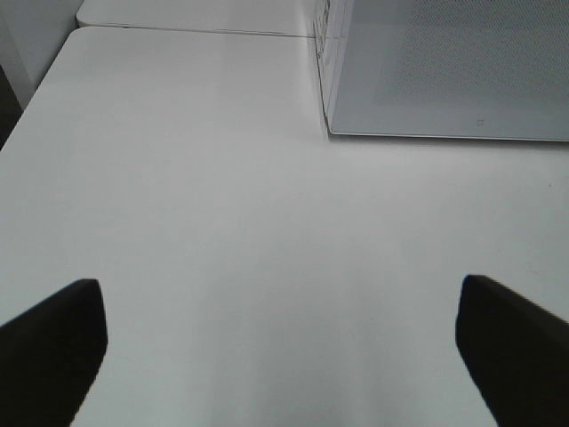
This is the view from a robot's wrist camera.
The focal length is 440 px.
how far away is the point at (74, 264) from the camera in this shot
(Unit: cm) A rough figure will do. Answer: About 41 centimeters
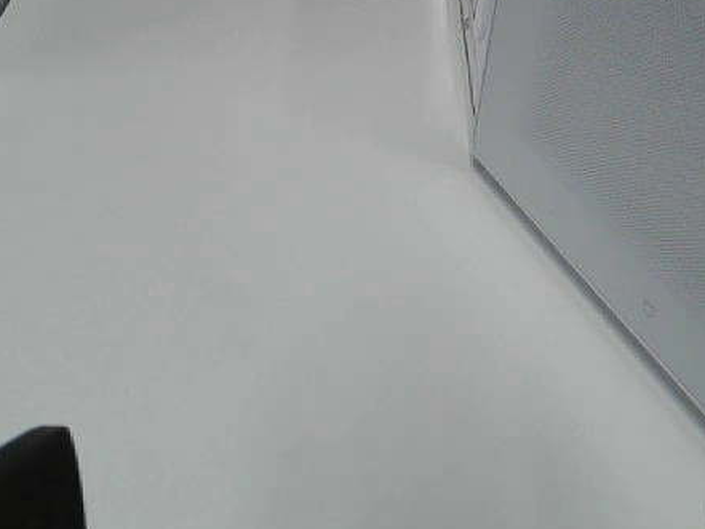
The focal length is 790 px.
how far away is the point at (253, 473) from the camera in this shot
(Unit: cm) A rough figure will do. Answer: About 39 centimeters
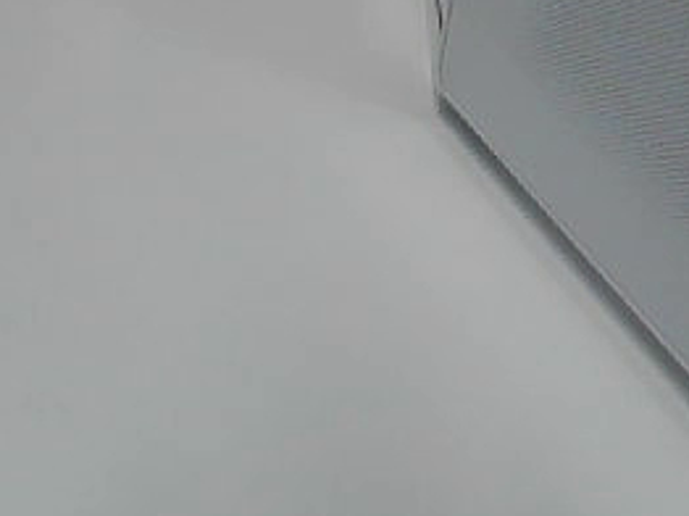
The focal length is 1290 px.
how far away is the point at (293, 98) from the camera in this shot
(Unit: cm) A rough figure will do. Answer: About 56 centimeters
